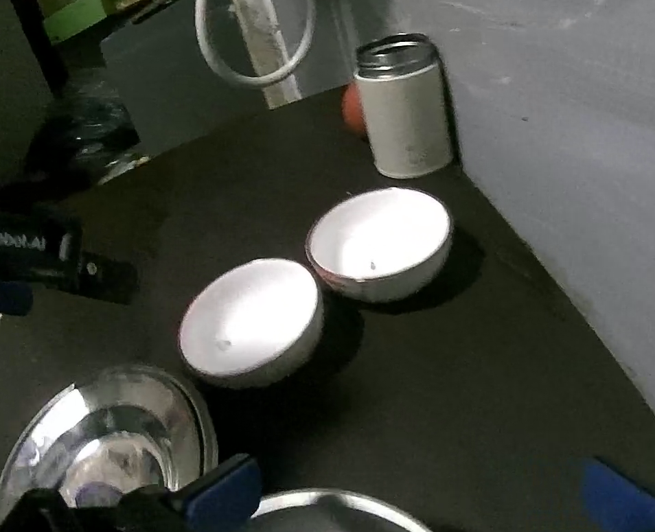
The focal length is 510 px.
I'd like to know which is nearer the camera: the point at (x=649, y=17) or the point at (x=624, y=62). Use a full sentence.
In this photo, of the point at (x=649, y=17) and the point at (x=624, y=62), the one closer to the camera is the point at (x=649, y=17).

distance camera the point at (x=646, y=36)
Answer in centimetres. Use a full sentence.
The distance from the camera to the point at (x=646, y=36) is 13.6 cm.

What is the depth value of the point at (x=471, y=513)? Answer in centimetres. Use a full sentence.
The image puts the point at (x=471, y=513) at a depth of 19.3 cm.

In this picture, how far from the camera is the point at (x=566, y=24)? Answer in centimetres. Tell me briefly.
The point at (x=566, y=24) sits 18.2 cm from the camera.

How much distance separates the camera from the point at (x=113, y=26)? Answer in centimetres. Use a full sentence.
From the viewpoint of this photo, the point at (x=113, y=26) is 175.6 cm away.

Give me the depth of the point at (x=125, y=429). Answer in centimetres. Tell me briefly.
The depth of the point at (x=125, y=429) is 27.0 cm.

